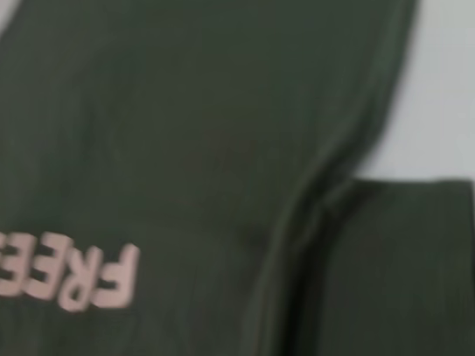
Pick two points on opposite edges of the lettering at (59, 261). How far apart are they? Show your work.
Physical size ≈ 5.4 cm
Edges: (54, 298), (63, 235)
Apparent size = √((63 - 54)² + (298 - 235)²) = 64 px
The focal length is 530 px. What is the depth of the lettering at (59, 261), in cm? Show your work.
Depth = focal length · physical size / apparent size = 530 · 5.4 / 64 = 44.7 cm
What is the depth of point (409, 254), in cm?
30.7
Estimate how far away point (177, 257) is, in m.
0.381
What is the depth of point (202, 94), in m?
0.453
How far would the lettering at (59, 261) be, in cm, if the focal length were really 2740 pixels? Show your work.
Depth = focal length · physical size / apparent size = 2740 · 5.4 / 64 = 231.2 cm
